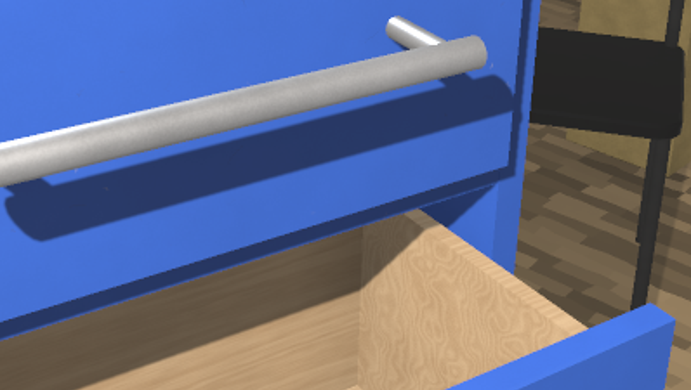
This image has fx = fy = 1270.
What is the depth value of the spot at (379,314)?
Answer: 566 millimetres.
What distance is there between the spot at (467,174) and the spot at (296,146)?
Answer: 80 millimetres.
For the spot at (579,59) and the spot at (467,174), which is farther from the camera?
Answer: The spot at (579,59).
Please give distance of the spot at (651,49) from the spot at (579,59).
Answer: 171 millimetres.
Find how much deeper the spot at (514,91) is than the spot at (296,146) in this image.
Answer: 63 millimetres.
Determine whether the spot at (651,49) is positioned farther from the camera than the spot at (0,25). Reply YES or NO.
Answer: YES.
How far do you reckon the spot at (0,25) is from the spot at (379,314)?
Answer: 266 millimetres.
